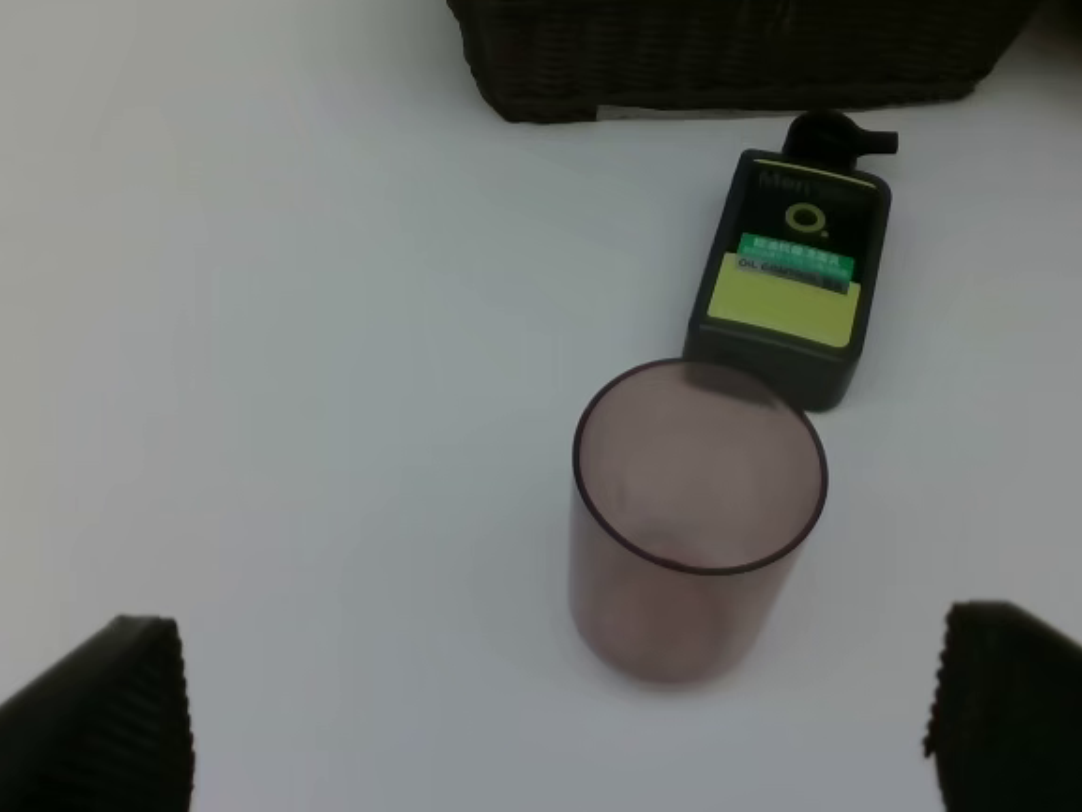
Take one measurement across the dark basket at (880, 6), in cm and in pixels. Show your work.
Real size ≈ 24.5 cm
Opposite edges: (458, 16), (1028, 16)
Size in the image = 1028 - 458 = 570 px
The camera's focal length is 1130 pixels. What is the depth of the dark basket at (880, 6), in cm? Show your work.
Depth = focal length · real size / size in the image = 1130 · 24.5 / 570 = 48.6 cm
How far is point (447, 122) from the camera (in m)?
0.54
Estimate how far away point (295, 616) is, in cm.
39.0
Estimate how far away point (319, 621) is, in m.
0.39
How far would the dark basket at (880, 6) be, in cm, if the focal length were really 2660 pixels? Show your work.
Depth = focal length · real size / size in the image = 2660 · 24.5 / 570 = 114.3 cm
